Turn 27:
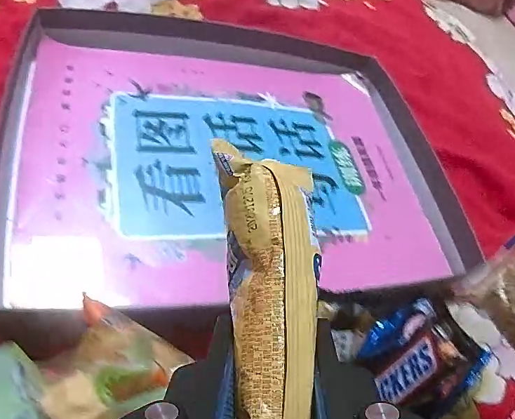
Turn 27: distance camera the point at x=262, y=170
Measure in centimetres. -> 12 cm.
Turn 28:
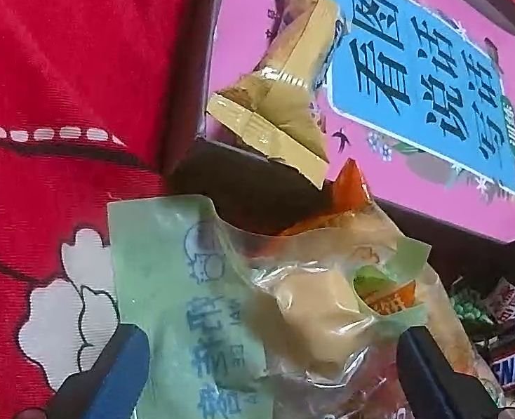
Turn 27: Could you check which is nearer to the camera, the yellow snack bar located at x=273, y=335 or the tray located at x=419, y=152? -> The yellow snack bar.
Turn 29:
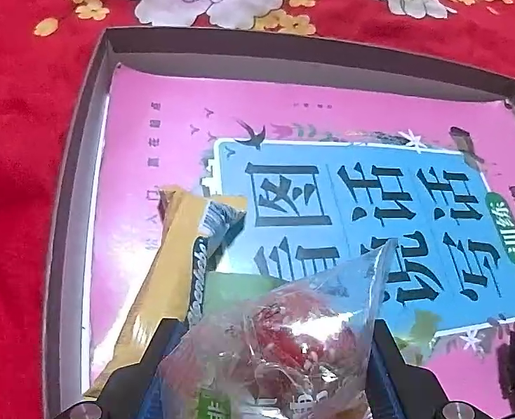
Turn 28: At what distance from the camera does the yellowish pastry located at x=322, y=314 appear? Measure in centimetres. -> 10 cm.
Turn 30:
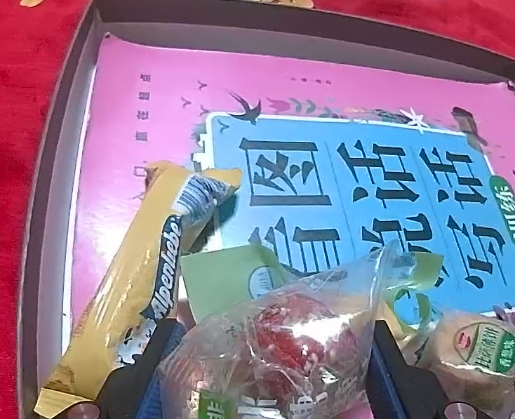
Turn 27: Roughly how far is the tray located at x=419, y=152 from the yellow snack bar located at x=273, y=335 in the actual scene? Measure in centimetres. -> 29 cm.
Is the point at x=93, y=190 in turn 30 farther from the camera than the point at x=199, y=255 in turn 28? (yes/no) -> Yes.
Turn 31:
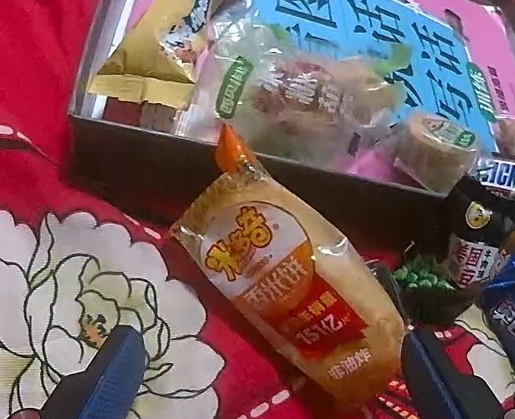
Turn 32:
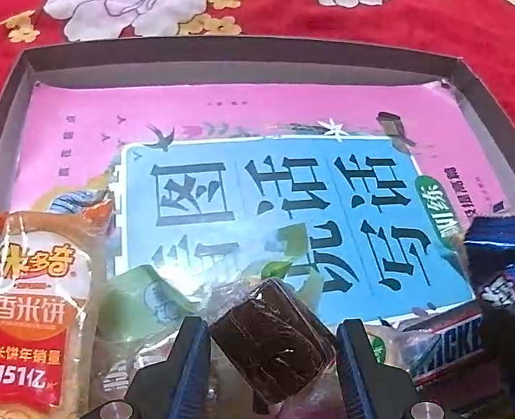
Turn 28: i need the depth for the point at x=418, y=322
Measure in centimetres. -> 11 cm.
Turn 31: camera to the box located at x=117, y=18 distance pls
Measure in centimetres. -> 17 cm.
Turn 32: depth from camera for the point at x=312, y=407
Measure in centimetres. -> 13 cm.
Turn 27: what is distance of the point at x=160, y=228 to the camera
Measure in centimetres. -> 24 cm.
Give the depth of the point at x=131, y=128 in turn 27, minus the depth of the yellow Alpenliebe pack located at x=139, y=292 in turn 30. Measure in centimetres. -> 14 cm.
